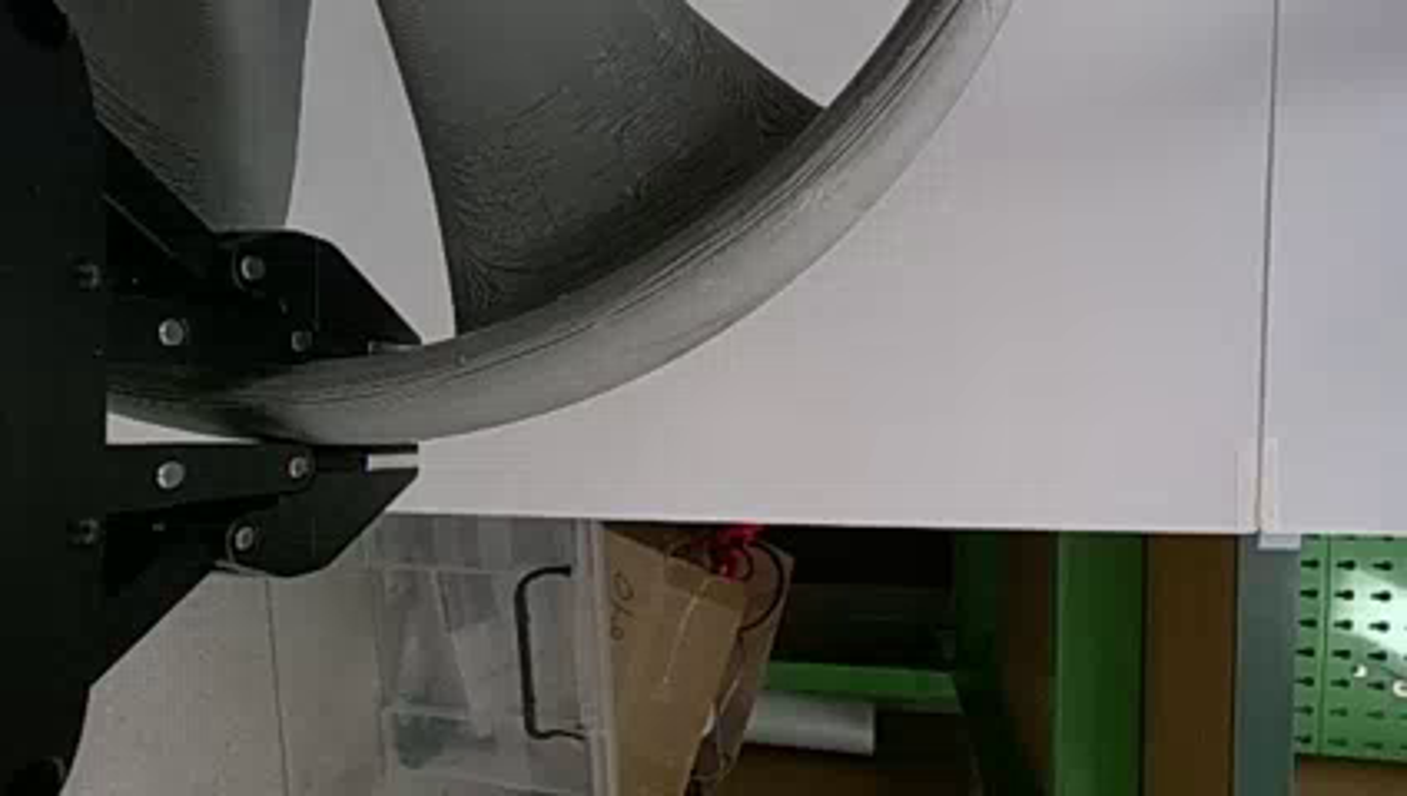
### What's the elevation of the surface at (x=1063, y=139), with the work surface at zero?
0.0 centimeters.

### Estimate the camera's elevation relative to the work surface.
42.7 centimeters.

